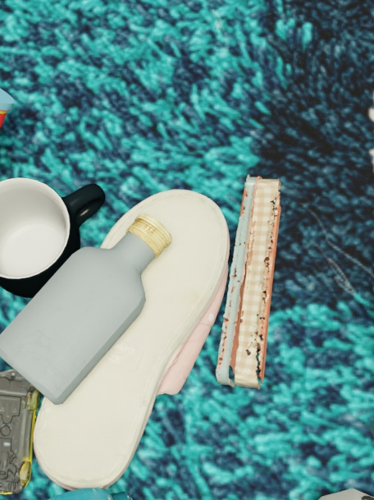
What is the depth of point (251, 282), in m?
0.616
